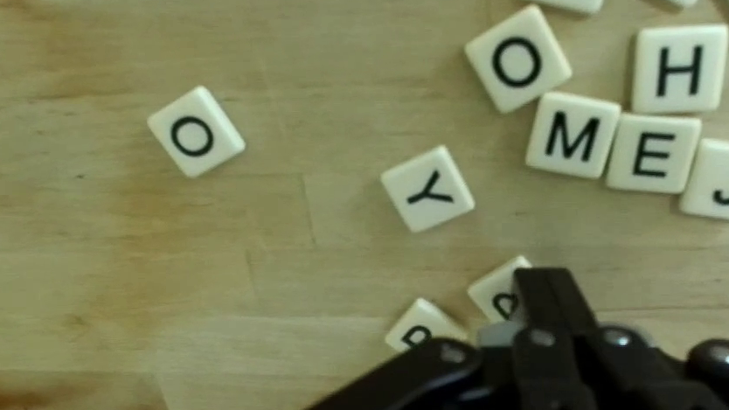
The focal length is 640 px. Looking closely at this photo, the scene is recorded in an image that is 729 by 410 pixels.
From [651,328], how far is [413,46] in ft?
0.334

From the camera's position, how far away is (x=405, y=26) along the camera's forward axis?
5.96 inches

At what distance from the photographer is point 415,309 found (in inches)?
7.15

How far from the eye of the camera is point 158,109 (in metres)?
0.174

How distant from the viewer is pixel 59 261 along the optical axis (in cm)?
20.3

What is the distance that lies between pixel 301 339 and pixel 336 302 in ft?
0.064

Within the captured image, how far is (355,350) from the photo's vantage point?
197 millimetres

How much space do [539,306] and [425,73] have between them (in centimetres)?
6.1

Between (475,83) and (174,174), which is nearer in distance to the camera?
(475,83)

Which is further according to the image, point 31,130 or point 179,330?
point 179,330

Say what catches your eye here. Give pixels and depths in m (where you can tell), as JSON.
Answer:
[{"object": "part-covered tile", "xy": [419, 324]}, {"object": "half-hidden tile", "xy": [493, 290], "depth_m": 0.176}]

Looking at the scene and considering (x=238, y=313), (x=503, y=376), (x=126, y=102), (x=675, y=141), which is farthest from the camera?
(x=238, y=313)

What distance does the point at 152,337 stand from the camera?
210 mm

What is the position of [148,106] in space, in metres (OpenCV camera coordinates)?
(-0.055, -0.025, 0.174)

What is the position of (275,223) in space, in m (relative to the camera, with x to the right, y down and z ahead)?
(-0.024, 0.005, 0.182)

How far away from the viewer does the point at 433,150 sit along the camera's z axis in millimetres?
161

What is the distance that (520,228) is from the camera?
168mm

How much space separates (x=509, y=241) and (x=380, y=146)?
0.141ft
